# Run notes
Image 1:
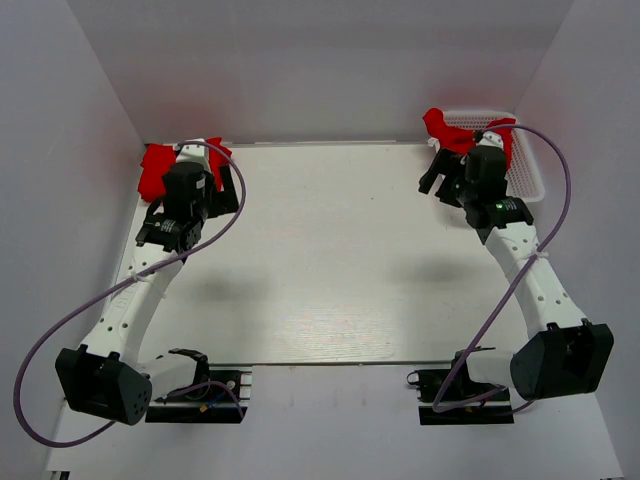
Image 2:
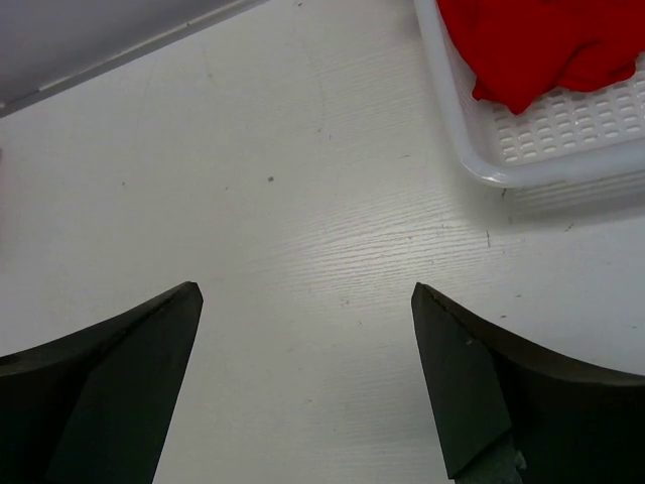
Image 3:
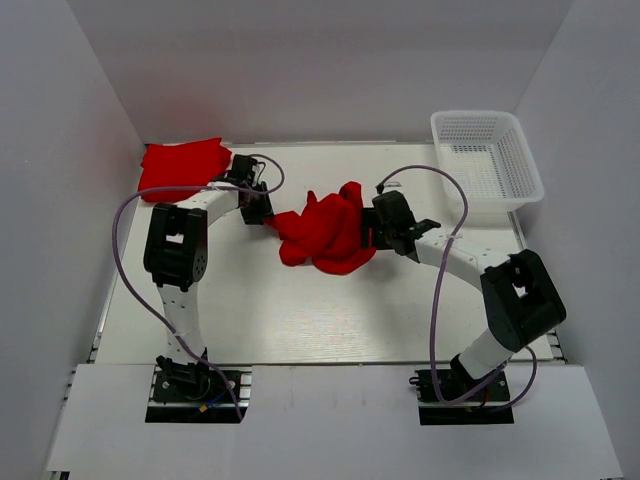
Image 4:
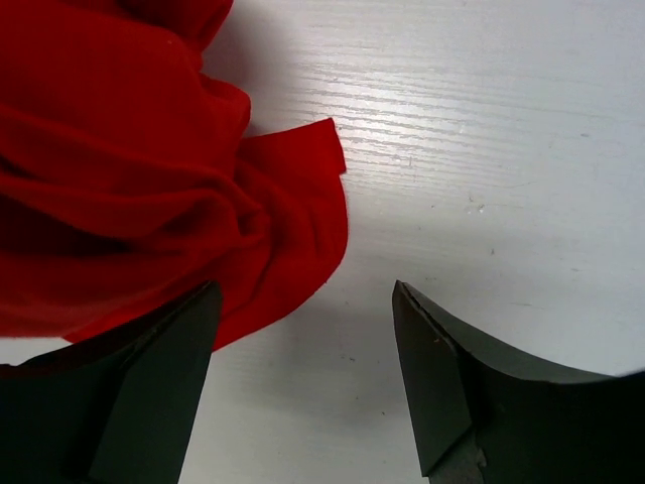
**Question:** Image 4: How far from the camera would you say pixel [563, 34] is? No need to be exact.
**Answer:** About 18 centimetres from the camera.

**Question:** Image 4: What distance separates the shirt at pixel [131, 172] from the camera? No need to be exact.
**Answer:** Looks like 9 centimetres.

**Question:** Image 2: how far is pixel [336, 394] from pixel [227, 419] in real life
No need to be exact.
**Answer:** The distance is about 13 centimetres.

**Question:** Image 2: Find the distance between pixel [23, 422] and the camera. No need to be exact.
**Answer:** 6 centimetres or so.

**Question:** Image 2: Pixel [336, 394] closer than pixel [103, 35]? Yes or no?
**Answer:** Yes.

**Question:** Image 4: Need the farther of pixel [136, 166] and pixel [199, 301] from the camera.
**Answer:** Pixel [199, 301], I'd say.

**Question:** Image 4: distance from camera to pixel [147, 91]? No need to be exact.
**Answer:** Looks like 10 centimetres.

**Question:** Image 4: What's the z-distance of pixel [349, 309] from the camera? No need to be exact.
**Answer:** Depth: 21 centimetres.

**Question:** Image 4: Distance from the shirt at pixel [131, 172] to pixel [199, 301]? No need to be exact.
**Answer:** It's about 5 centimetres.

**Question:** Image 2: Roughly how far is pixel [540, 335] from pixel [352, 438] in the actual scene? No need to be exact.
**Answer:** It's about 19 centimetres.

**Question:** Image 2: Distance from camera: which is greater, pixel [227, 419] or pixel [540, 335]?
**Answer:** Pixel [227, 419], I'd say.

